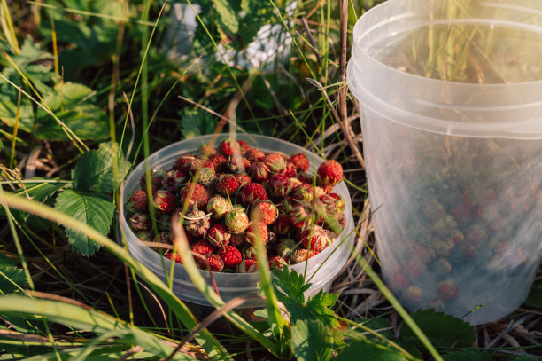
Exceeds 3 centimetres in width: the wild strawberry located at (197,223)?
nope
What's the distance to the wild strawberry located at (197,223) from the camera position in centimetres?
32.1 centimetres
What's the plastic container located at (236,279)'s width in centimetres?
11.4 centimetres
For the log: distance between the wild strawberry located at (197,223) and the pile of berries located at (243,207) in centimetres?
2.6 centimetres
